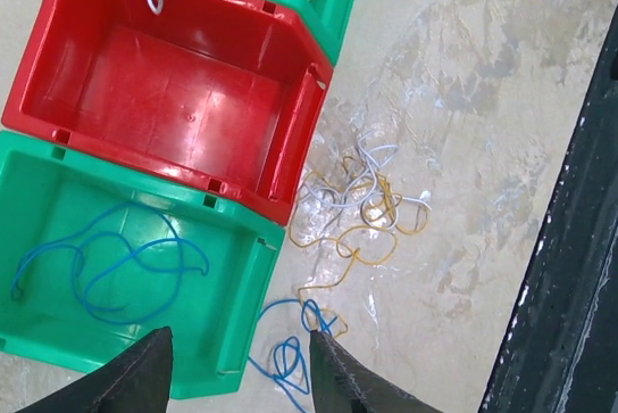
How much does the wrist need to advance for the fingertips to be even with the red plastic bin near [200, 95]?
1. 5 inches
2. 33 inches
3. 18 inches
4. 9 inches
4

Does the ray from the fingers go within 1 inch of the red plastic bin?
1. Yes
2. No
2

